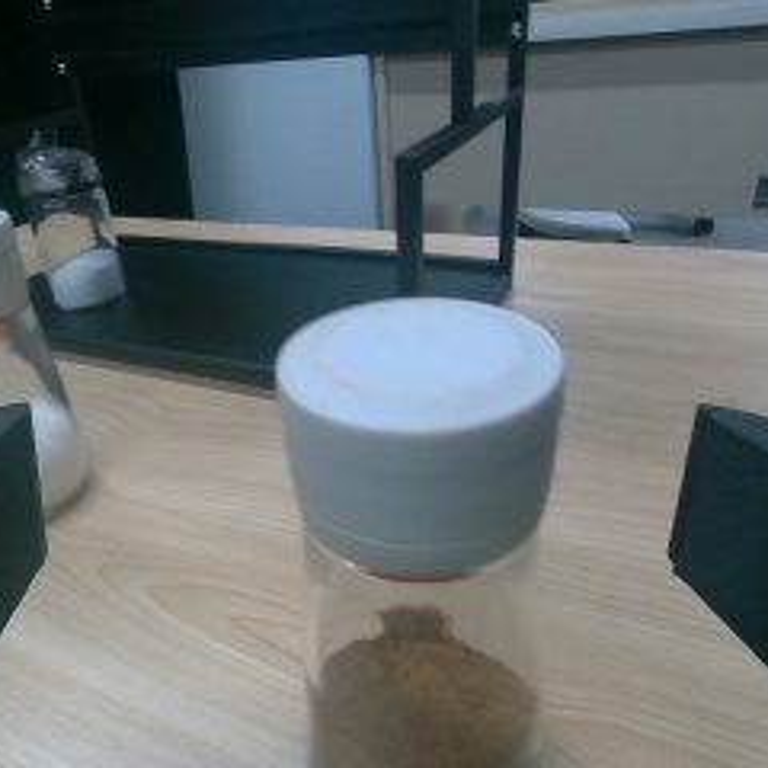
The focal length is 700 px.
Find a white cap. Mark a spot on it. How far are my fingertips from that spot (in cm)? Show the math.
Where the fingertips would meet: at (348, 425), depth ≈ 11.2 cm
White cap: at (420, 379), depth ≈ 14.8 cm
Forward = object depth − fingertip depth = 14.8 − 11.2 = 3.6 cm
Right of the fingertips ≈ 1.8 cm
Down from the fingertips ≈ -0.8 cm
Total distance = √(forward² + right² + down²) = √(3.6² + 1.8² + (-0.8)²) = 4.1 cm
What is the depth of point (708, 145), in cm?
146.2
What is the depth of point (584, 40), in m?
1.46
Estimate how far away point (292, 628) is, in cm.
28.8
